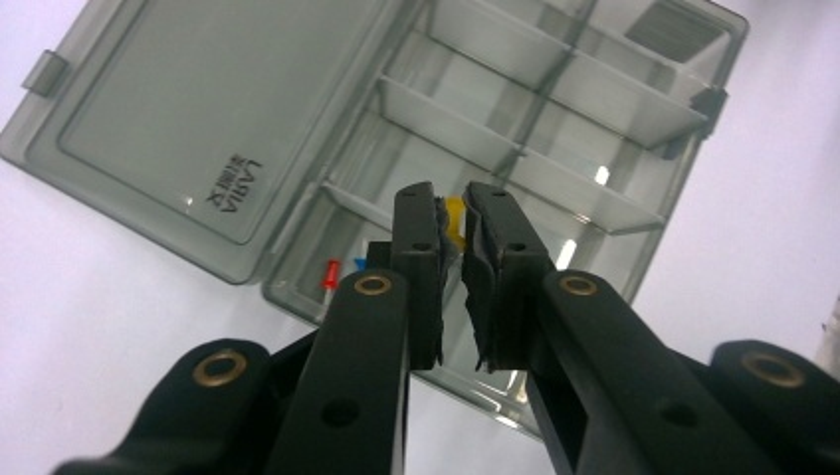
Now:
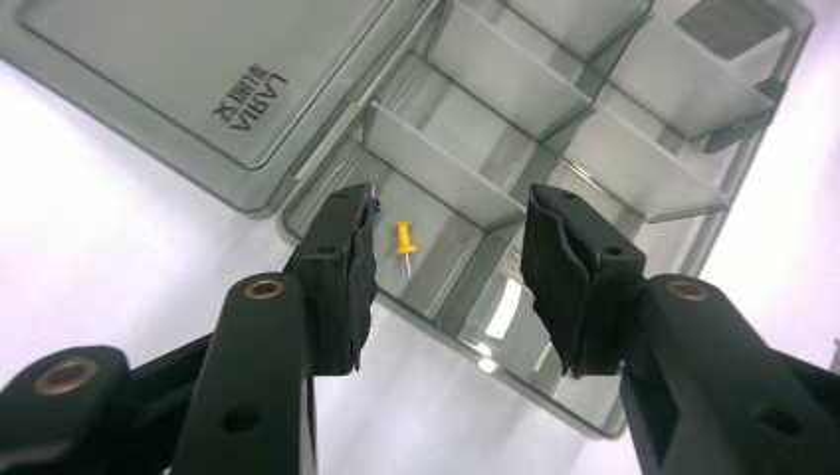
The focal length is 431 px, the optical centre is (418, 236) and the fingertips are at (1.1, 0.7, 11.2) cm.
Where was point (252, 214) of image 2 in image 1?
[241, 286]
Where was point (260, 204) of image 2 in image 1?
[247, 276]
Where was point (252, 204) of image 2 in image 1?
[242, 276]
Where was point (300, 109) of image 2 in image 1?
[274, 188]
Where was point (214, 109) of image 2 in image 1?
[207, 197]
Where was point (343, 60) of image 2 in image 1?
[305, 139]
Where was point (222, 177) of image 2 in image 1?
[219, 254]
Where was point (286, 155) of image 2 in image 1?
[266, 230]
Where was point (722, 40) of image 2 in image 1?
[672, 46]
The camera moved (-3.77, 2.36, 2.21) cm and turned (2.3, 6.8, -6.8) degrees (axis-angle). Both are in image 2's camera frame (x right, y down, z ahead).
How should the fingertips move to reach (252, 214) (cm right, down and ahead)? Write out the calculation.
Match in image 1: (241, 286)
Lens distortion: small
Corrected for the turn = (241, 286) rotated by (-2.3, -6.8, 6.8) degrees = (171, 281)
Parallax in x = 171 − 252 = -81 px
Pixels from centre = 171 − 418 = -247 px
Depth = (focal length × move right − pixels from centre × move ahead) / parallax = (431 × (-3.77) − (-247) × 2.21) / (-81) = (-1624.87 − (-545.87)) / (-81) = -1079 / (-81) = 13.3 cm
Right of the camera = (x − centre x) × depth / focal length = (252 − 418) × 13.3 / 431 = -5.1 cm
Down from the camera = (y − centre y) × depth / focal length = (214 − 236) × 13.3 / 431 = -0.7 cm
From the fingertips = (right, down, depth) − fingertips = (-5.1, -0.7, 13.3) − (1.1, 0.7, 11.2) = (-6.2, -1.4, 2.1) cm
Between the fingers? no
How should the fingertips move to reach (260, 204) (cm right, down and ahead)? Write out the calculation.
Match in image 1: (247, 276)
Lens distortion: small
Corrected for the turn = (247, 276) rotated by (-2.3, -6.8, 6.8) degrees = (179, 271)
Parallax in x = 179 − 260 = -81 px
Pixels from centre = 179 − 418 = -239 px
Depth = (focal length × move right − pixels from centre × move ahead) / parallax = (431 × (-3.77) − (-239) × 2.21) / (-81) = (-1624.87 − (-528.19)) / (-81) = -1096.68 / (-81) = 13.5 cm
Right of the camera = (x − centre x) × depth / focal length = (260 − 418) × 13.5 / 431 = -4.9 cm
Down from the camera = (y − centre y) × depth / focal length = (204 − 236) × 13.5 / 431 = -1.0 cm
From the fingertips = (right, down, depth) − fingertips = (-4.9, -1.0, 13.5) − (1.1, 0.7, 11.2) = (-6.0, -1.7, 2.3) cm
Between the fingers? no
